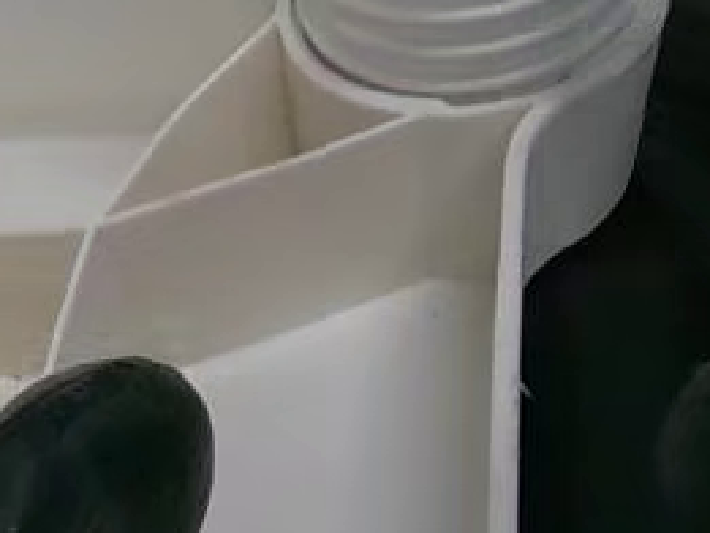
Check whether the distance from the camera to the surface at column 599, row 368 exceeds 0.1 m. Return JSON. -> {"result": true}
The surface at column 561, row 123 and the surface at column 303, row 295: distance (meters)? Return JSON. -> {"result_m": 0.047}
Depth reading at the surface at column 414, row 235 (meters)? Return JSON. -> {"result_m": 0.167}
